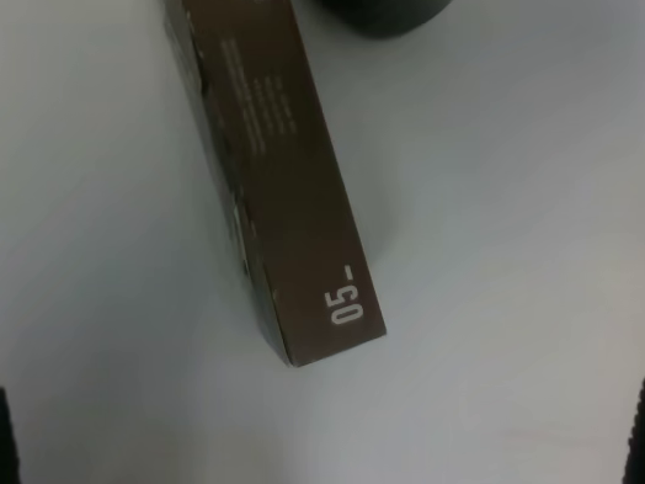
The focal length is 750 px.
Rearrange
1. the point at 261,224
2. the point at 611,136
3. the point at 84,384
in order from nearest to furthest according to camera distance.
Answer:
1. the point at 261,224
2. the point at 84,384
3. the point at 611,136

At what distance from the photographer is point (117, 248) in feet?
0.943

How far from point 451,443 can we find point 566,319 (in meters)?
0.073

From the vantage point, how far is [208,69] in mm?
227

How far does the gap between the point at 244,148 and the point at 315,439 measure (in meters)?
0.133

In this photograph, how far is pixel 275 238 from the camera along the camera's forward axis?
0.232 metres

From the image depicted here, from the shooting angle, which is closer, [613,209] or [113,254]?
[113,254]

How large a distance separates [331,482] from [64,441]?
105 mm

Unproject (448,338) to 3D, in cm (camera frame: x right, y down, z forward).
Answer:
(5.3, 4.0, 31.3)

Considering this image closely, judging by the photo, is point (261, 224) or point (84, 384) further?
point (84, 384)

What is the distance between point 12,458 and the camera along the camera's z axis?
0.380 ft

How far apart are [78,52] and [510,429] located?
23.0 centimetres

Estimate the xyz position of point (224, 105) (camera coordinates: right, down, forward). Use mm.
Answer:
(-30, -42, 228)

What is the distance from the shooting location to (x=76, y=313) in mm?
285

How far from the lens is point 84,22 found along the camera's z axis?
28.4 centimetres

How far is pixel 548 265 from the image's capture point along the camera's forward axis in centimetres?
32.0

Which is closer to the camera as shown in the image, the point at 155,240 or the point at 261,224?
the point at 261,224

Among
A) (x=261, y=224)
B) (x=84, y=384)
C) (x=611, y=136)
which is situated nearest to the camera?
(x=261, y=224)

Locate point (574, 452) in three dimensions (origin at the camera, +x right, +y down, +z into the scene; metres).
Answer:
(0.108, 0.090, 0.324)

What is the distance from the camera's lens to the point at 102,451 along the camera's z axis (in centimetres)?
28.8

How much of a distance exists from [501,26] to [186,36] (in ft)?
0.465

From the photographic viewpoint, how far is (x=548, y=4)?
1.040 ft

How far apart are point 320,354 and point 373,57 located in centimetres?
13.1
